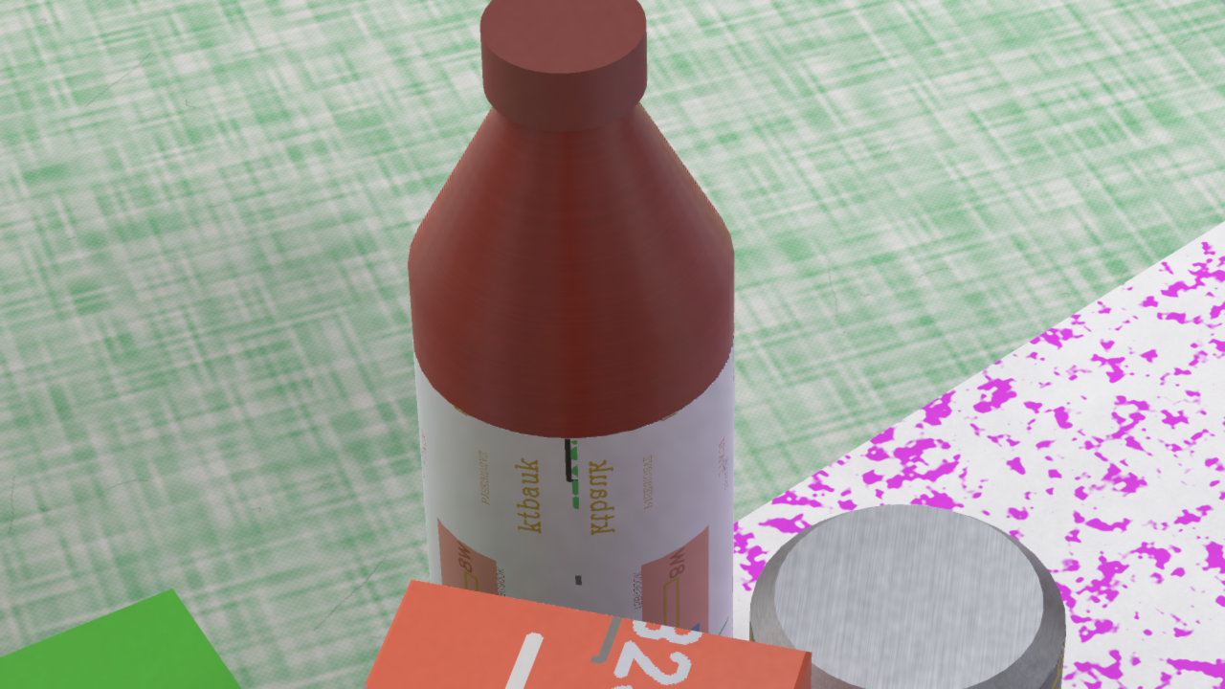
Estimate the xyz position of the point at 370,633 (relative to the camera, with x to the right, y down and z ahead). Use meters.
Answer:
(-0.053, 0.063, 0.785)

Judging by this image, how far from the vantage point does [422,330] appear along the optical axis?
678 millimetres

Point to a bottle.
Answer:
(576, 338)

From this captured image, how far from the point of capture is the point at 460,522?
2.293 feet

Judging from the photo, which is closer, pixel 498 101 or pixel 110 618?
pixel 498 101

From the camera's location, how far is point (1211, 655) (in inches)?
30.52

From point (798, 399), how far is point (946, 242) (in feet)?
0.225

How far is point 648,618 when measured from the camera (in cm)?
70.7

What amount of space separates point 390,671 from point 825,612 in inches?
3.36

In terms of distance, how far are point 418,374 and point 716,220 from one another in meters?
0.065

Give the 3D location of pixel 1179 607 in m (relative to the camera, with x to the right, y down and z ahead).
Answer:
(0.124, 0.057, 0.786)

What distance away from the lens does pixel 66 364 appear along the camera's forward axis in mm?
854

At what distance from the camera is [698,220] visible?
67.1 centimetres

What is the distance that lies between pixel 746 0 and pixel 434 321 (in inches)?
12.23

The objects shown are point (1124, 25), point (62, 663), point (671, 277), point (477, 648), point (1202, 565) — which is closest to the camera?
point (477, 648)

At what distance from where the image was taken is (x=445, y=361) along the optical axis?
67.3 cm

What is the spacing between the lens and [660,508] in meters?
0.690

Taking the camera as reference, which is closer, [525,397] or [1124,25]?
[525,397]
